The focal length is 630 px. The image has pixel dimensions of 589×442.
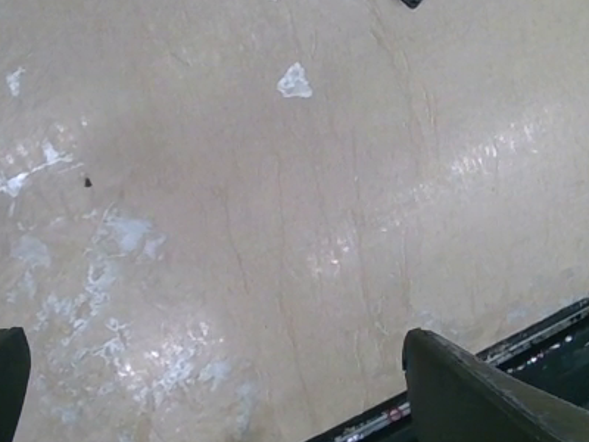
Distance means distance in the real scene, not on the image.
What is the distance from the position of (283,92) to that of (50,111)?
0.113 meters

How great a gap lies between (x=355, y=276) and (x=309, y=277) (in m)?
0.025

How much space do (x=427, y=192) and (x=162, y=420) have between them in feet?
0.613

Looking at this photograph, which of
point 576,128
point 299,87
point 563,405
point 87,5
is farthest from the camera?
point 576,128

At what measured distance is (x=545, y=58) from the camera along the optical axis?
1.114 ft

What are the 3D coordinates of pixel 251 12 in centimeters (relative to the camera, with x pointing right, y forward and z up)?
(-2.2, 30.6, 10.0)

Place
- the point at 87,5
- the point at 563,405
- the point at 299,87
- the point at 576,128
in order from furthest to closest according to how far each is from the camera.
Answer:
the point at 576,128
the point at 299,87
the point at 87,5
the point at 563,405

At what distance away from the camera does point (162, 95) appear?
30.5 centimetres

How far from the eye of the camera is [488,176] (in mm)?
345

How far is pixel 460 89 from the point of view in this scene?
33.4cm

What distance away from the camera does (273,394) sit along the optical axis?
0.344 metres

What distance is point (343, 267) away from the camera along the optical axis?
1.112 ft

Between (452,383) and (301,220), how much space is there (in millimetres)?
219

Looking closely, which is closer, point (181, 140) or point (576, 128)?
point (181, 140)

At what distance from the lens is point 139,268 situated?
31.7 cm

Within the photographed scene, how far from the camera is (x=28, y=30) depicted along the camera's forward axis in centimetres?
28.8

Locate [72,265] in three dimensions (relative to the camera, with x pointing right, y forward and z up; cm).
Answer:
(-11.2, 31.0, -2.3)

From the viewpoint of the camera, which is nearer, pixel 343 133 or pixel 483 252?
pixel 343 133

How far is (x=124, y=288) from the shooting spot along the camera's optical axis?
0.318 m

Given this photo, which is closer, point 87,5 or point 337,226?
point 87,5

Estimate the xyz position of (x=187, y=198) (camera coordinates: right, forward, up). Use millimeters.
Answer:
(-54, 316, 11)

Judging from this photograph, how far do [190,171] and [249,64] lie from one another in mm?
60

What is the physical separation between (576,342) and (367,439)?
0.432ft
